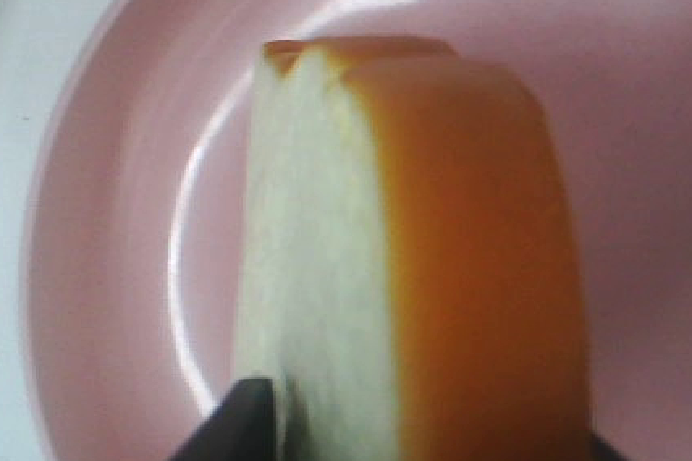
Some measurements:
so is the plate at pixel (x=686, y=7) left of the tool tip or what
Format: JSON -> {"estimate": false}
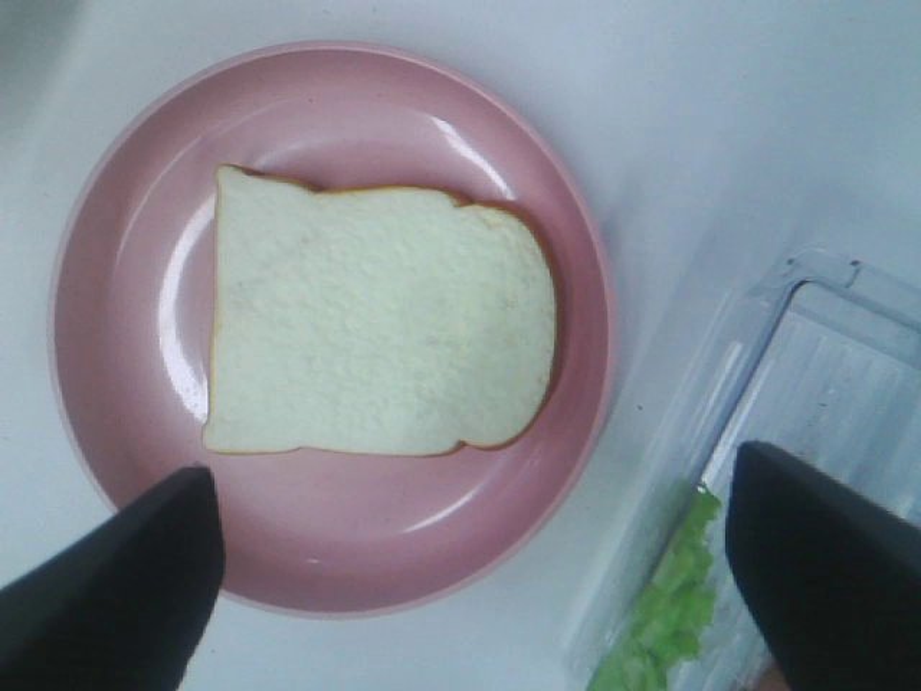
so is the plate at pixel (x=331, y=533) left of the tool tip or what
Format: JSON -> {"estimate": true}
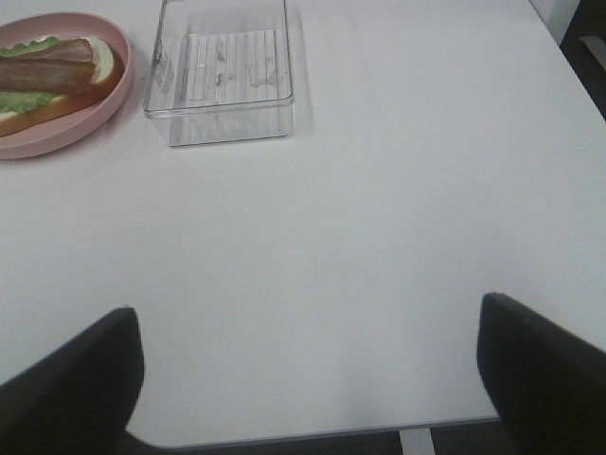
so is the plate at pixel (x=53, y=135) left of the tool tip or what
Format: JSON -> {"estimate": true}
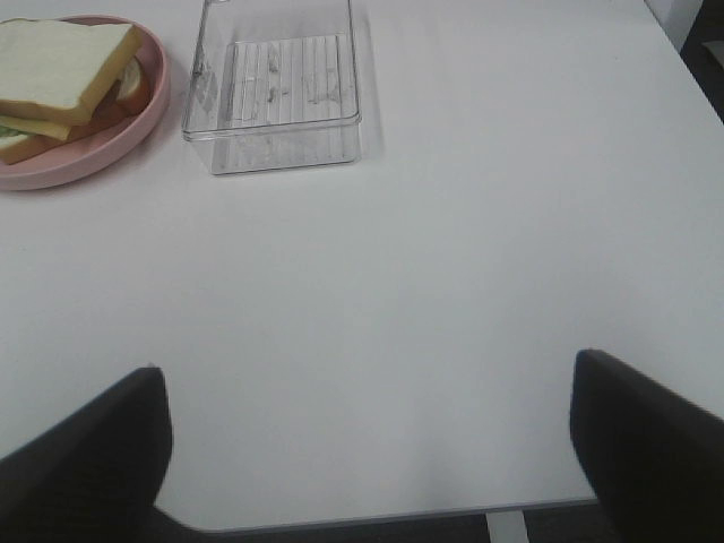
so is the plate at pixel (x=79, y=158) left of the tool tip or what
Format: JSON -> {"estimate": true}
